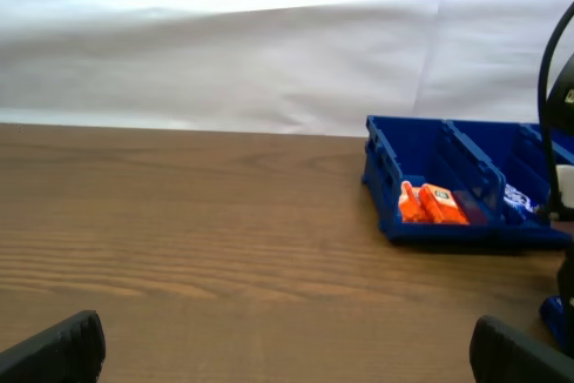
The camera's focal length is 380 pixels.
How far is it from the fingertips to the orange box @ (437, 197)?
A) 27 inches
B) 13 inches
-> B
